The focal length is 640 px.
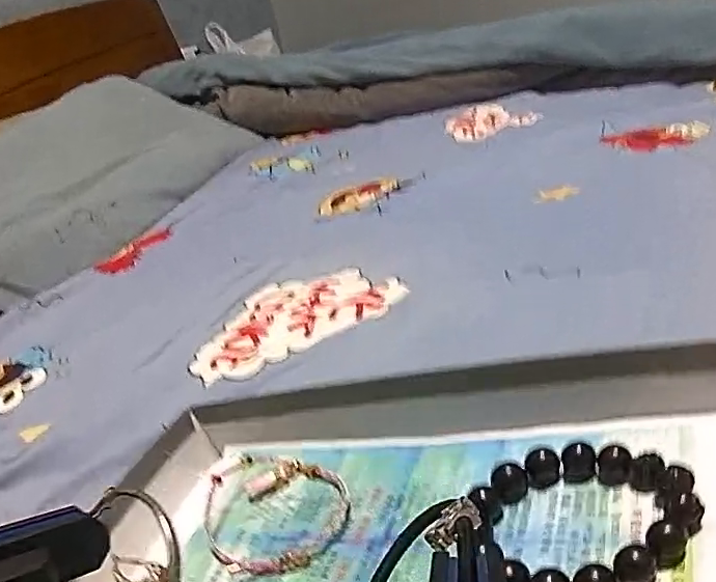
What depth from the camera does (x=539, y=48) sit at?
3.472 ft

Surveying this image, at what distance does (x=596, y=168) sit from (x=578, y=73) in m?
0.52

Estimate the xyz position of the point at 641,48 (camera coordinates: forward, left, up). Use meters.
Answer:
(0.986, -0.468, 0.448)

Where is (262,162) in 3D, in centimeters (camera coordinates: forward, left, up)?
(104.8, 16.2, 21.7)

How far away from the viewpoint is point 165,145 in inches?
45.35

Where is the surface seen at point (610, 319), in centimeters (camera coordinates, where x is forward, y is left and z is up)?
(33.8, -14.1, -1.3)

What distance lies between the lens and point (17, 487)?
1.273 feet

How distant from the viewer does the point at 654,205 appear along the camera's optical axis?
0.48m

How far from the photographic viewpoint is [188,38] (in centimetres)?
195.1

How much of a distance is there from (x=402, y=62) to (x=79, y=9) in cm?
96.8

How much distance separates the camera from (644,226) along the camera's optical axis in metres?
0.45

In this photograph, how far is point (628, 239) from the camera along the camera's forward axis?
0.43 metres

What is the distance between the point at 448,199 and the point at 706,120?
0.37 metres

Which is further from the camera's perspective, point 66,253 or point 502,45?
point 502,45

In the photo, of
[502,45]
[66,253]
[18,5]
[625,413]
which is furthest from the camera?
[18,5]

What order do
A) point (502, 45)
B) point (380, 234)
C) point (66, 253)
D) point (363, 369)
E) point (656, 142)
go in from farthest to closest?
point (502, 45) > point (66, 253) > point (656, 142) > point (380, 234) > point (363, 369)

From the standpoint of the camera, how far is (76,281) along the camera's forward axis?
73.7 centimetres

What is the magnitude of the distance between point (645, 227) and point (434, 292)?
169 mm

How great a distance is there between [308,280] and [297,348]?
4.62 inches

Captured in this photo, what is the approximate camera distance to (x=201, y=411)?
34.1 cm

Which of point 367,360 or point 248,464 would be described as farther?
point 367,360

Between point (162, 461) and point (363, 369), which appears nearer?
point (162, 461)

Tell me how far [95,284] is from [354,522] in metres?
0.56
